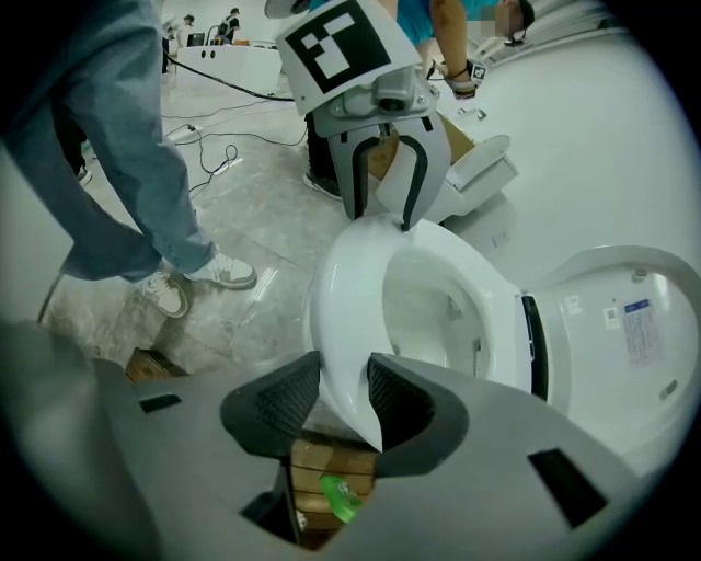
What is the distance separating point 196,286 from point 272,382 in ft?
2.034

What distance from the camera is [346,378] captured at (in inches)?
4.27

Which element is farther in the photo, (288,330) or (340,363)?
(288,330)

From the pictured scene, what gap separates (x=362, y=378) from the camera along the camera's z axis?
108mm

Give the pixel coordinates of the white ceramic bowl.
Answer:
(429,320)

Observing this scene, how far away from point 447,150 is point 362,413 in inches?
8.66

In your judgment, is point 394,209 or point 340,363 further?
point 394,209

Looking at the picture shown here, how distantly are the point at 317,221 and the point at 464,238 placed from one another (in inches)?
34.36

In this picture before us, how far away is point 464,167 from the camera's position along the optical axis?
798mm

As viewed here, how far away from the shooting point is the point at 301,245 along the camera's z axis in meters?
0.680

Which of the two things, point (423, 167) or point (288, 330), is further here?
point (288, 330)

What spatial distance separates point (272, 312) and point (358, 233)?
1.621 feet

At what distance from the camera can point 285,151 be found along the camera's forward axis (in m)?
0.902

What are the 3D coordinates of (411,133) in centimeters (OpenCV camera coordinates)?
(5.1, -11.5, 10.7)

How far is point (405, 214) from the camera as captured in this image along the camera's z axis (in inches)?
6.24

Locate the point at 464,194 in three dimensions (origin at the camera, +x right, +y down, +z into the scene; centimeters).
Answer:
(64.6, -44.3, 76.4)

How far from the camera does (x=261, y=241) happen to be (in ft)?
2.016

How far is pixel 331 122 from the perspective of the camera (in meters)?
0.116
